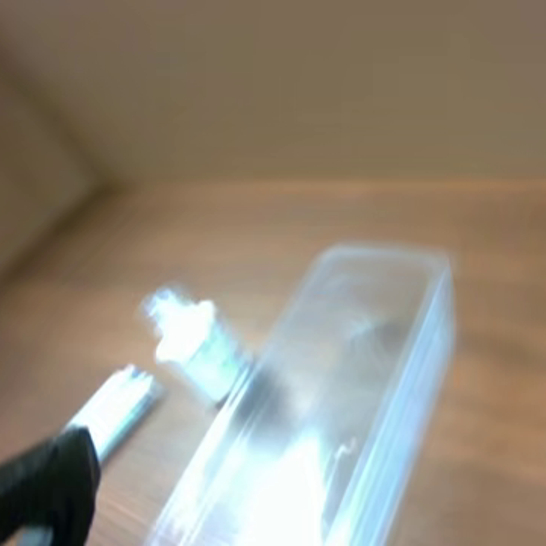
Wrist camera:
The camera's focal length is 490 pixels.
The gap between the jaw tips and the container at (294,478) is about 37 centimetres.
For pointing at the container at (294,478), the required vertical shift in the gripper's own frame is down.
